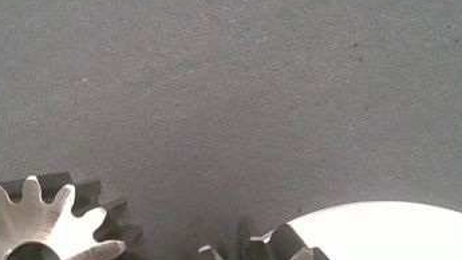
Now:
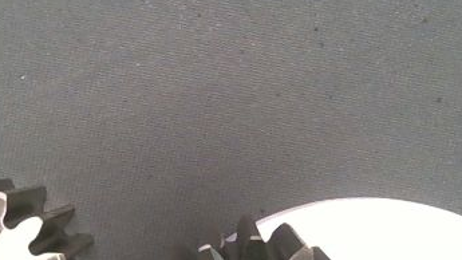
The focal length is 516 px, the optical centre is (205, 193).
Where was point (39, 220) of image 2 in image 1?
[103, 210]
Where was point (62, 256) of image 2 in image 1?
[122, 244]
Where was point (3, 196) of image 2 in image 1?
[71, 187]
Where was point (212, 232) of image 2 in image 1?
[252, 228]
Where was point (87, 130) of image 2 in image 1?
[141, 130]
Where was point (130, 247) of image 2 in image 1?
[176, 239]
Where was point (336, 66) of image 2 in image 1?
[373, 79]
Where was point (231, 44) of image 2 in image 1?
[276, 56]
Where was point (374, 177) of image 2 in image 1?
[403, 183]
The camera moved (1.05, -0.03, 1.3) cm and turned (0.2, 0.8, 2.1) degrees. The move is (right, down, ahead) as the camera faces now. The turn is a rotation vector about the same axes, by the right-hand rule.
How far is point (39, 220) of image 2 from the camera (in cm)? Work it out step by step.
Match in image 1: (103, 210)
Lens distortion: small
Without the rotation = (103, 210) rotated by (-0.2, -0.8, -2.1) degrees = (96, 216)
Shift in x = 96 - 39 = 57 px
Pixels from centre = 96 - 205 = -109 px
Depth = (focal length · move right - pixels from centre · move ahead) / shift = (516 · 1.05 - (-109) · 1.3) / 57 = (541.8 - (-141.7)) / 57 = 683.5 / 57 = 12.0 cm
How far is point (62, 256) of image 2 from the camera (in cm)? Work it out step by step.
Match in image 1: (122, 244)
Lens distortion: small
Without the rotation = (122, 244) rotated by (-0.2, -0.8, -2.1) degrees = (117, 249)
Shift in x = 117 - 62 = 55 px
Pixels from centre = 117 - 205 = -88 px
Depth = (focal length · move right - pixels from centre · move ahead) / shift = (516 · 1.05 - (-88) · 1.3) / 55 = (541.8 - (-114.4)) / 55 = 656.2 / 55 = 11.9 cm
